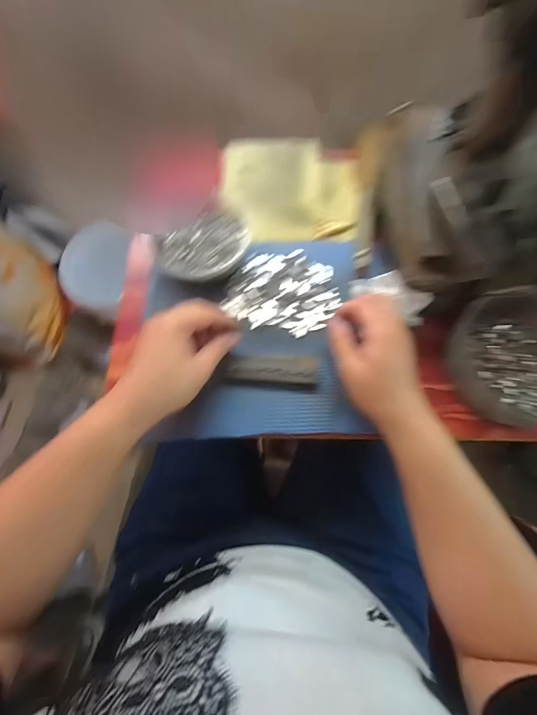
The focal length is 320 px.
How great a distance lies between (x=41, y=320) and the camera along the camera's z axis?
82.0 cm

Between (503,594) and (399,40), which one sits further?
(399,40)

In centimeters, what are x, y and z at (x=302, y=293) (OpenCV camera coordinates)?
(3.8, -7.1, 36.3)

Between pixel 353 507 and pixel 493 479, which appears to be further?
pixel 493 479

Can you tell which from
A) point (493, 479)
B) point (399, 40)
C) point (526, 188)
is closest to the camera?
point (526, 188)

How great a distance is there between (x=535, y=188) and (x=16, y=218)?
1006 mm

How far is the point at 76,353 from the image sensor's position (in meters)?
0.943

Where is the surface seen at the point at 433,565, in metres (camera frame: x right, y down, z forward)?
(0.144, 0.182, 0.270)

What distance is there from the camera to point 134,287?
1.271 ft

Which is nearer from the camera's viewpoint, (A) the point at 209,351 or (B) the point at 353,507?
(A) the point at 209,351

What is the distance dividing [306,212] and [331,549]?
45.1 centimetres

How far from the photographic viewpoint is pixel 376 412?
0.282m

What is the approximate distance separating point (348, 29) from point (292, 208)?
218mm

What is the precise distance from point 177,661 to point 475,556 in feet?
0.746

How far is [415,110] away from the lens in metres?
0.364

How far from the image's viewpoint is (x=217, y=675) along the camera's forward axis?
0.175 meters

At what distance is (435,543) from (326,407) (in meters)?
0.149

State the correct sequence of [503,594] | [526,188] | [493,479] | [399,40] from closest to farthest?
[503,594], [526,188], [399,40], [493,479]

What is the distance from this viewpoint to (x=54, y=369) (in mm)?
902

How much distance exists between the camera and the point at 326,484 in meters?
0.461

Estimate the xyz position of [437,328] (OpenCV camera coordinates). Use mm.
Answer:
(186, -31, 350)

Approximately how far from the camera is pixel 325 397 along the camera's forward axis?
324mm

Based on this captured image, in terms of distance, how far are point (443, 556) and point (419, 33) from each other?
572 millimetres
